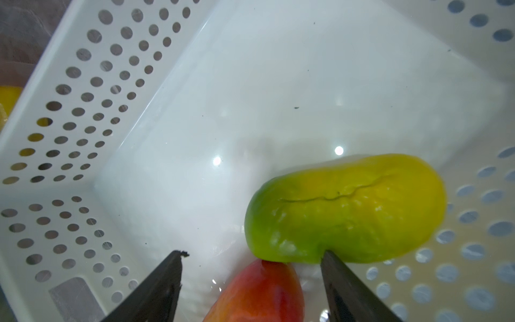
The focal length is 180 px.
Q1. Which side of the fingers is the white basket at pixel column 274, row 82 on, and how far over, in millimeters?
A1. 18mm to the right

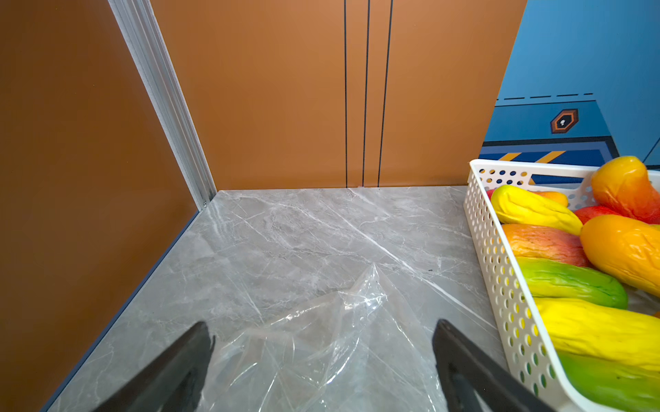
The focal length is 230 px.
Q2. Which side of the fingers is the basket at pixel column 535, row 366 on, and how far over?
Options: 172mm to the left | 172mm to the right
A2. 172mm to the right

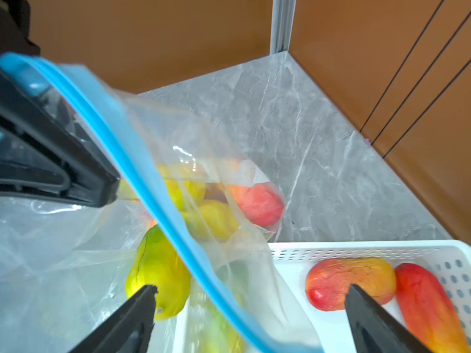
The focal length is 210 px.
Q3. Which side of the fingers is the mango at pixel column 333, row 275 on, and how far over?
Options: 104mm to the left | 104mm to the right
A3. 104mm to the right

